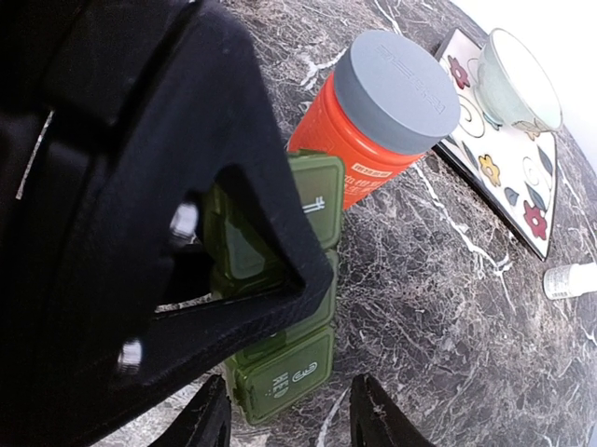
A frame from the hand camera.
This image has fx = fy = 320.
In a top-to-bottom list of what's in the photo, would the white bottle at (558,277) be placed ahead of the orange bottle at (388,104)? no
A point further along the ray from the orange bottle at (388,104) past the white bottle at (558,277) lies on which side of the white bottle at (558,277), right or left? right
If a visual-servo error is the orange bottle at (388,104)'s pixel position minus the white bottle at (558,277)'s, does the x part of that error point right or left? left
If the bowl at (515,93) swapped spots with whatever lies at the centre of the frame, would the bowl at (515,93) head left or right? left
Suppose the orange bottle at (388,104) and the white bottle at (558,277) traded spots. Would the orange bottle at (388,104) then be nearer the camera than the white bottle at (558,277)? no
